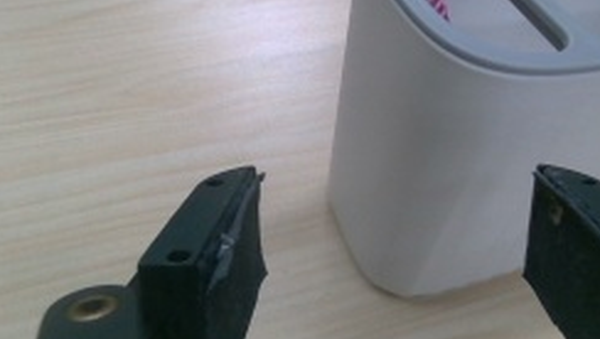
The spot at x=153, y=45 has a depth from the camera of 0.28 m.
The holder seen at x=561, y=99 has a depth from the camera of 0.12 m.
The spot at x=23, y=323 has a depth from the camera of 0.18 m.
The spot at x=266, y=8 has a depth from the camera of 0.31 m.
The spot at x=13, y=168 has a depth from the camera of 0.22 m.
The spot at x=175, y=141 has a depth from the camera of 0.24 m.
